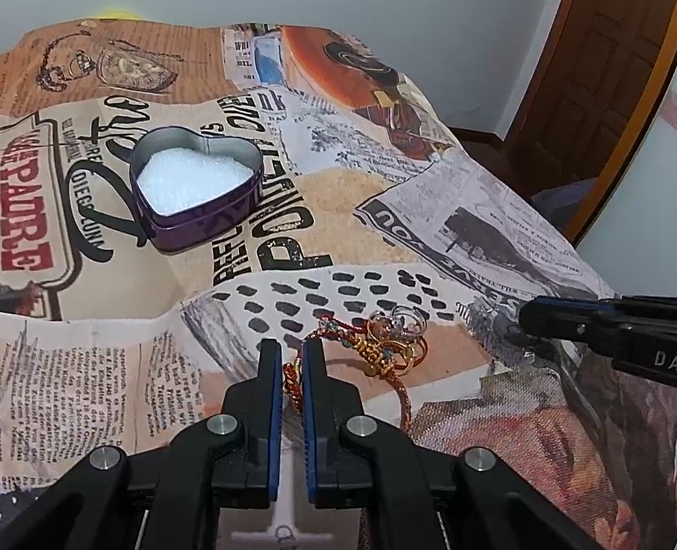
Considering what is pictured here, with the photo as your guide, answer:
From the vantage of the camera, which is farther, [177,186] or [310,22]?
[310,22]

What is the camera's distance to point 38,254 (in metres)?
0.198

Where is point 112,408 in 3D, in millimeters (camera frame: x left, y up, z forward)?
(106, -66, 151)

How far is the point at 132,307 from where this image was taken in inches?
7.90

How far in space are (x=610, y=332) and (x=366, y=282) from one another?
0.137 m

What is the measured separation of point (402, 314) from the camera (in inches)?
8.25

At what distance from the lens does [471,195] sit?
0.387 meters

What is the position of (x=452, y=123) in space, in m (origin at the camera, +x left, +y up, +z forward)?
(-0.666, 0.843, 1.972)

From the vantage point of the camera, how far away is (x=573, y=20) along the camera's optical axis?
4.523 ft

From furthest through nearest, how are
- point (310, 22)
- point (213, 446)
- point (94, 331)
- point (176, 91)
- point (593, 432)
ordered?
point (310, 22), point (176, 91), point (94, 331), point (593, 432), point (213, 446)

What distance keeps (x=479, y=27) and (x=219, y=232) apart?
1.917m

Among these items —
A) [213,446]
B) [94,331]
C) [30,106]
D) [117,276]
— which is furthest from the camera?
[30,106]

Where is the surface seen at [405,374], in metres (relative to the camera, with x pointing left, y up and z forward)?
(-0.033, -0.047, 0.176)

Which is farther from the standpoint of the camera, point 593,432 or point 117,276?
point 117,276

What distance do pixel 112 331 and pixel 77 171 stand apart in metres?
0.157

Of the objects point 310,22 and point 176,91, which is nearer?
point 176,91

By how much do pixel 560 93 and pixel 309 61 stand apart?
168.5cm

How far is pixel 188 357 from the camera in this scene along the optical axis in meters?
0.160

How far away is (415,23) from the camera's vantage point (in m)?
1.412

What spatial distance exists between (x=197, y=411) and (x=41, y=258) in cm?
16.4

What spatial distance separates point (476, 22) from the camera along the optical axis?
4.893 feet

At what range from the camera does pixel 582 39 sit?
137.9 centimetres

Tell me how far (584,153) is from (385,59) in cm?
110.7
